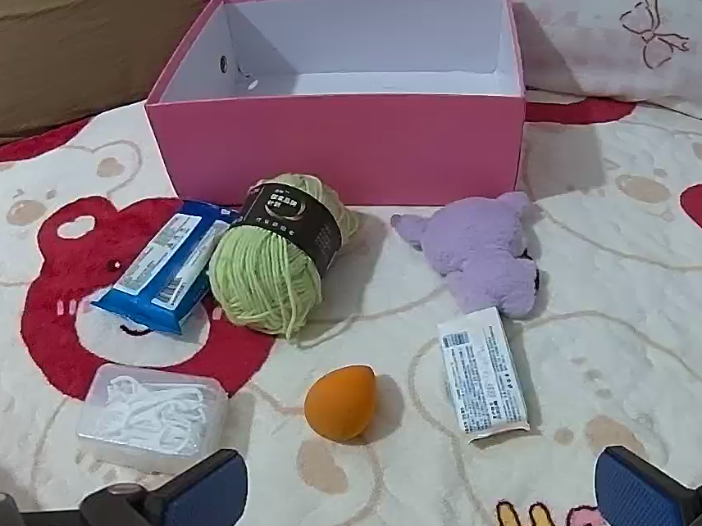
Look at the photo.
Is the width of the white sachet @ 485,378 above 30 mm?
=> yes
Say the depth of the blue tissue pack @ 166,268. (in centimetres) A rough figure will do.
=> It's about 43 cm away.
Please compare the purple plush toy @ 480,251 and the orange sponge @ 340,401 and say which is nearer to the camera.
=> The nearer one is the orange sponge.
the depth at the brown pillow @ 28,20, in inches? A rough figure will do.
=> Looks like 20 in.
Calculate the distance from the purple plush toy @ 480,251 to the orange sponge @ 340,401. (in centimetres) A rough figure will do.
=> That's roughly 15 cm.
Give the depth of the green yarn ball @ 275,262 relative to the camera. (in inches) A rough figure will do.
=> The camera is 15 in from the green yarn ball @ 275,262.
